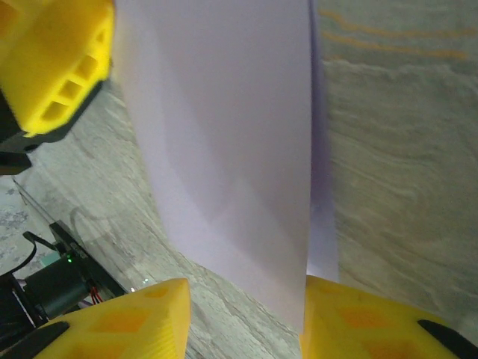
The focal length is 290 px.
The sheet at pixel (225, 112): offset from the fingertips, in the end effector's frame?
Left: 6 mm, up: 51 mm and forward: 26 mm
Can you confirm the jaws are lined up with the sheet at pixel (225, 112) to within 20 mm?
No
